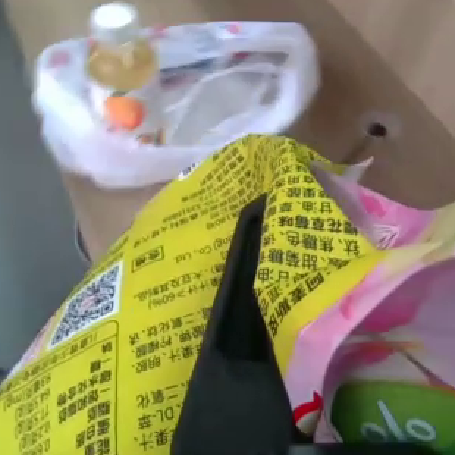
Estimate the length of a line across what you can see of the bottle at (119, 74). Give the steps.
Actual size ≈ 6.8 cm
Edge pixels: (89, 78), (159, 71)
Size in the image = √((159 - 89)² + (78 - 71)²) = 70 px
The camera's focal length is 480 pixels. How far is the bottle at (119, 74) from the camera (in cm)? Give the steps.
Distance from the camera = focal length × actual size / size in the image = 480 × 6.8 / 70 = 46.6 cm
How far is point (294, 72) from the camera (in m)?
0.581
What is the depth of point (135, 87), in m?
0.463
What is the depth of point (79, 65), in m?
0.558
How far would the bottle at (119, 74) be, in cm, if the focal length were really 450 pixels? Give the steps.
Distance from the camera = focal length × actual size / size in the image = 450 × 6.8 / 70 = 43.7 cm
